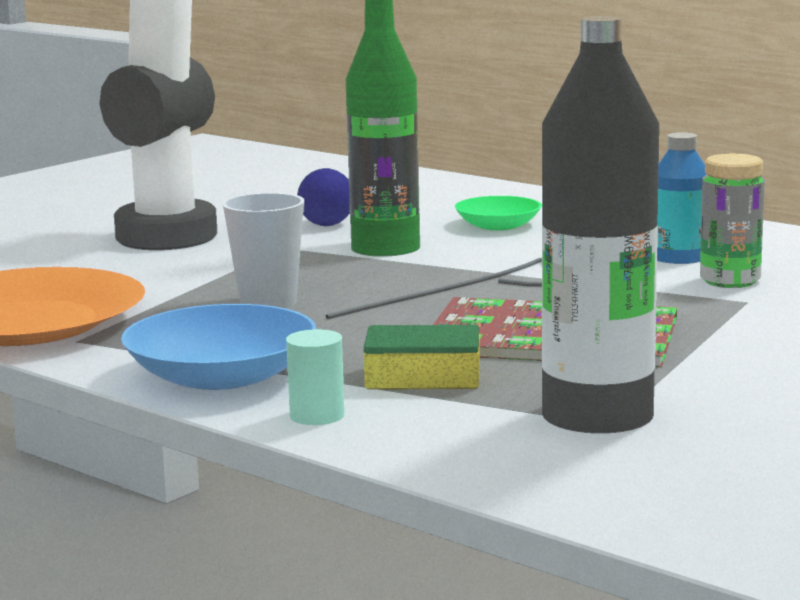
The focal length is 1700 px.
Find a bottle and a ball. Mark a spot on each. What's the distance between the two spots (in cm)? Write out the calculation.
Bottle: pixel (680, 201), depth ≈ 174.2 cm
Ball: pixel (325, 196), depth ≈ 191.4 cm
Offset in the image plane ≈ 37.2 cm
Depth offset = 191.4 - 174.2 = 17.2 cm
Straight-line distance = √(offset in the image plane² + depth offset²) = √(37.2² + 17.2²) = 41.0 cm
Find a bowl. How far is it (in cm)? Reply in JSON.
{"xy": [498, 211], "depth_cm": 196.7}
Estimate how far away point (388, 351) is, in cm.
139.8
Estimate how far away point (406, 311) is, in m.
1.622
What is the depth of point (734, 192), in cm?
163.8
